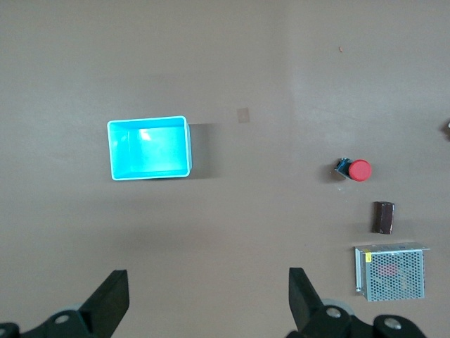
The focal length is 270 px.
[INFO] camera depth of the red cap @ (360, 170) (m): 0.472
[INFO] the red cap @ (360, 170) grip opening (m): 0.038
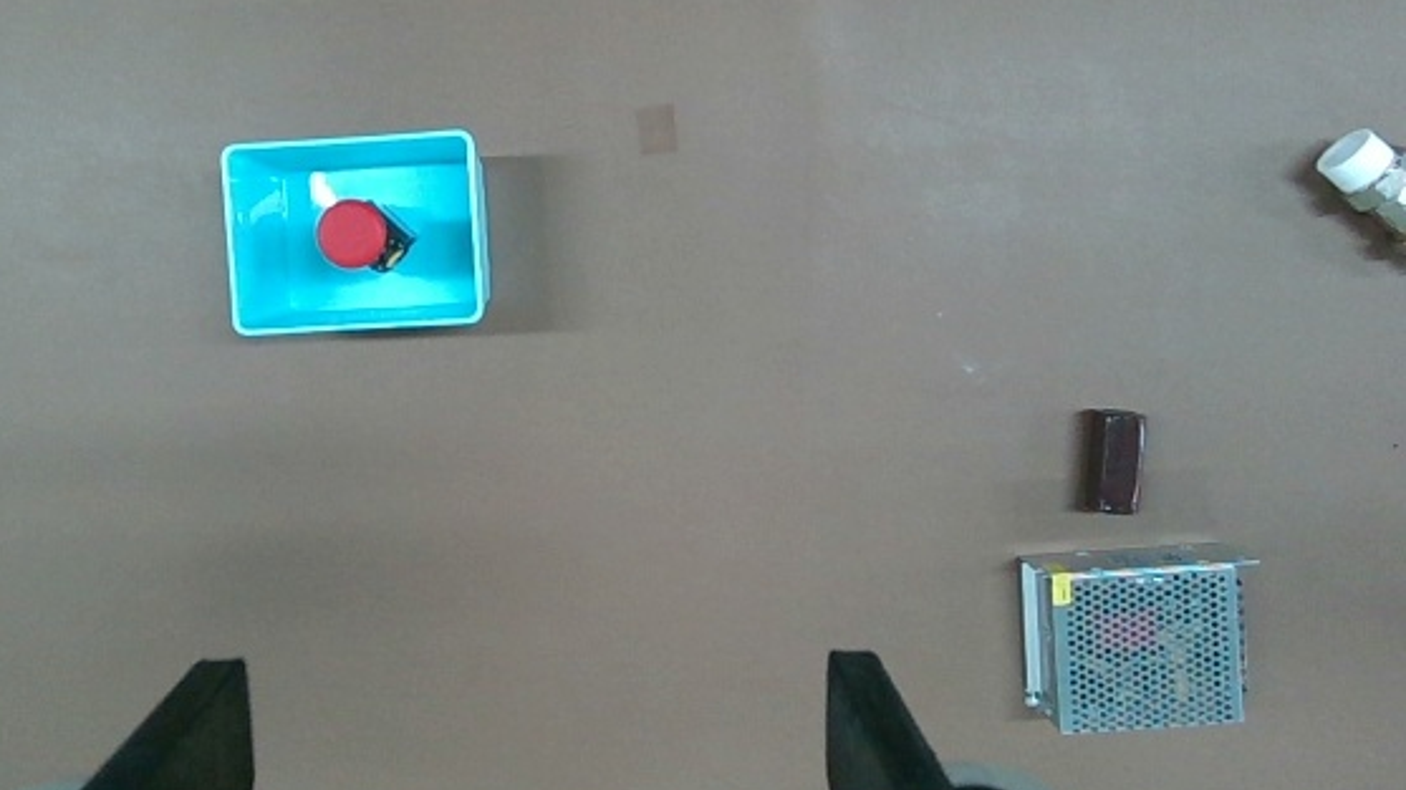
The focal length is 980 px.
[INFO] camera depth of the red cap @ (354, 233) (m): 0.539
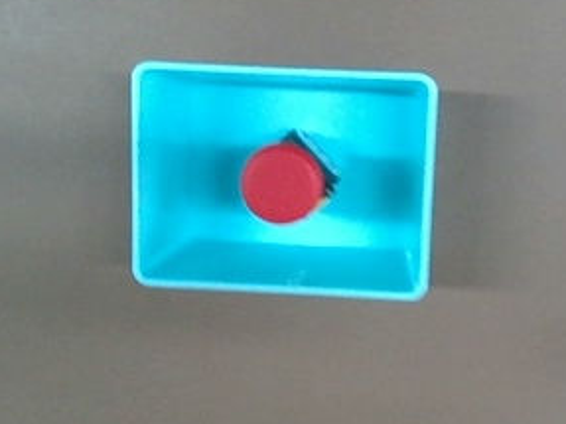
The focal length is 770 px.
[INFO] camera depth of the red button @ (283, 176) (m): 0.354
